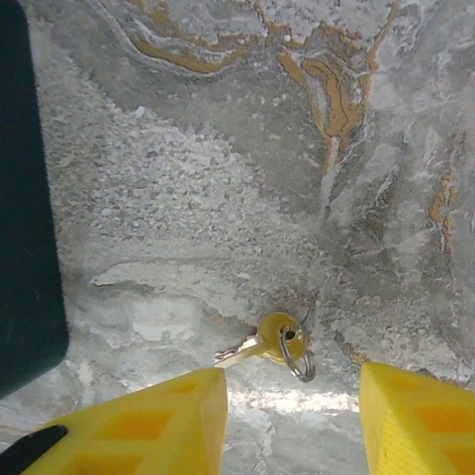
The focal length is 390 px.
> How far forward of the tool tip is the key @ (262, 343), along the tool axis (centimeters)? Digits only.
2.4
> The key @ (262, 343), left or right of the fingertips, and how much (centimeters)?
0.9 left
